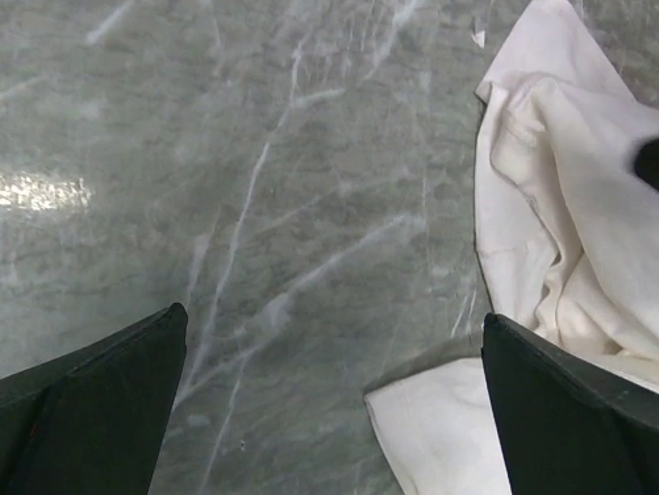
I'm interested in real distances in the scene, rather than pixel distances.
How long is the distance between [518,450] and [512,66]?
9.40 inches

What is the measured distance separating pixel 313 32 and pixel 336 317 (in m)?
0.133

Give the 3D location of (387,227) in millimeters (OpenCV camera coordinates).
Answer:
(29, -10, 255)

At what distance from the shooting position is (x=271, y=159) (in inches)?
9.07

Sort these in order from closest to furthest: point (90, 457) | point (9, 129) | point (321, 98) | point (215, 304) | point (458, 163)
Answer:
point (90, 457)
point (9, 129)
point (215, 304)
point (321, 98)
point (458, 163)

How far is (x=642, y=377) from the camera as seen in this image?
29.0 cm

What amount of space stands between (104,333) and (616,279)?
245 millimetres

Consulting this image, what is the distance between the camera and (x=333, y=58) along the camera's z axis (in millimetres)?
244

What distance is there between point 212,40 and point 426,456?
0.723ft

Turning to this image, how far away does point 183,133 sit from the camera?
0.215 m

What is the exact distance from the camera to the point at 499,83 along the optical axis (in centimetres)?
28.1

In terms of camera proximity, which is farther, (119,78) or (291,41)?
(291,41)

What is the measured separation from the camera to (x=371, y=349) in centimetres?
25.0

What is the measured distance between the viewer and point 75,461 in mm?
93

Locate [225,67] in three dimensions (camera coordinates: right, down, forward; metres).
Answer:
(-0.044, -0.076, 0.222)

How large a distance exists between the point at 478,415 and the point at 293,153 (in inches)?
6.43

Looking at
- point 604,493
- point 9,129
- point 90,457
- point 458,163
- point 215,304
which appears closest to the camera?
point 604,493

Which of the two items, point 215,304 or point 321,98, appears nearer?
point 215,304

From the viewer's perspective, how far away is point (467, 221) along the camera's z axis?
0.907 ft

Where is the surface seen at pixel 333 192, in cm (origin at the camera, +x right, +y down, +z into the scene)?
(0.2, -2.5, 24.3)

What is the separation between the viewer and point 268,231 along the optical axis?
0.752 feet

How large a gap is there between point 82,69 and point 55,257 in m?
0.072

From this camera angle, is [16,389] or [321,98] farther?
[321,98]
